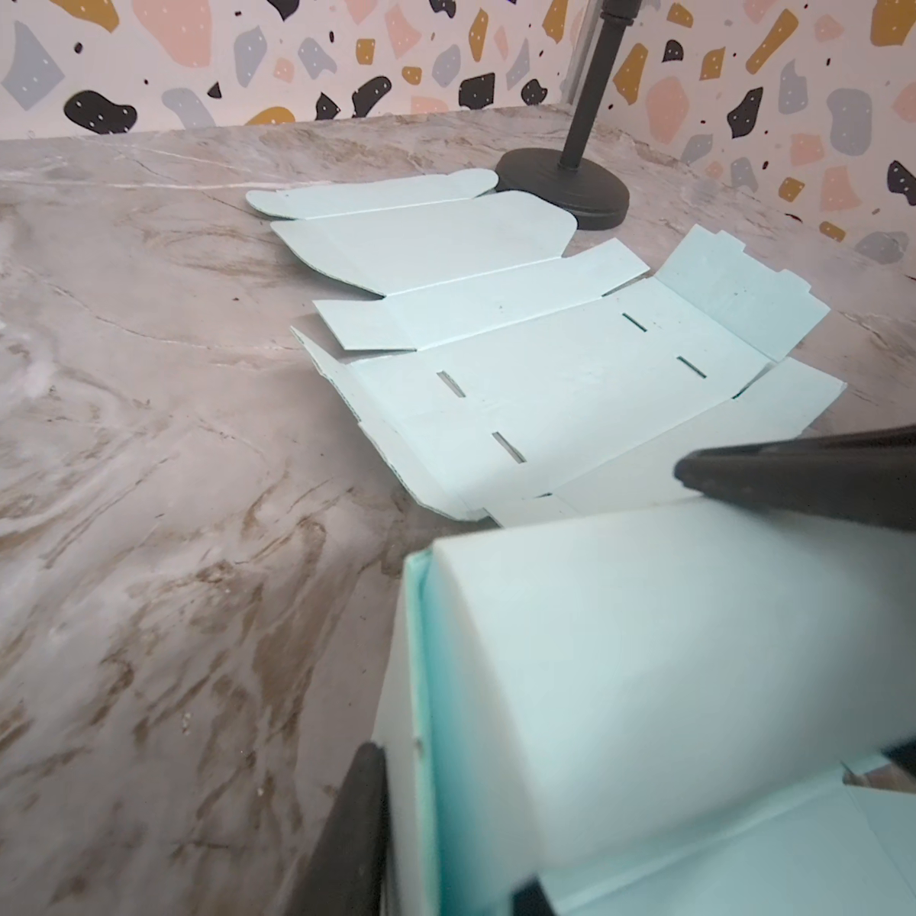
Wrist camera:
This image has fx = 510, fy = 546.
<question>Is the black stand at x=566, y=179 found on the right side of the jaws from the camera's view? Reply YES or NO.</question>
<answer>YES.</answer>
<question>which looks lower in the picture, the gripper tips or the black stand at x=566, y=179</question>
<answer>The gripper tips.</answer>
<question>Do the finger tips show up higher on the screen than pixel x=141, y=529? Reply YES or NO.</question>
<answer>NO.</answer>
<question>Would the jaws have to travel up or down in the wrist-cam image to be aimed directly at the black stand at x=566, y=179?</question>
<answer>up</answer>
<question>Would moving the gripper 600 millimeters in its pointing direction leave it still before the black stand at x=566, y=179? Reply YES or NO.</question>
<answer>NO.</answer>
